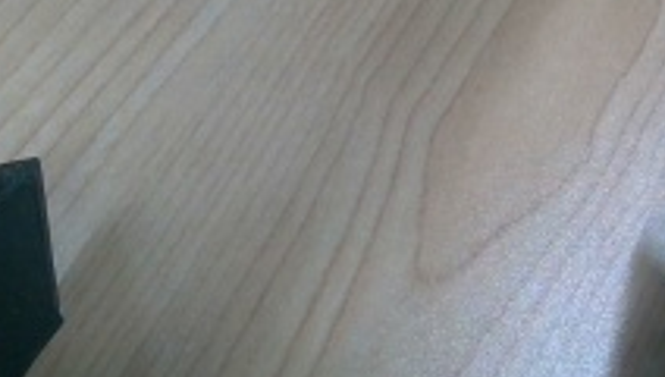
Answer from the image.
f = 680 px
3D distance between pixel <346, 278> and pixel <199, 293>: 2.1 centimeters
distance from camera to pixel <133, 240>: 10.1 centimeters
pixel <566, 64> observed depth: 11.5 centimeters
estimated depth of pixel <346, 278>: 10.0 centimeters
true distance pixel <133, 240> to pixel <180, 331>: 1.6 centimeters
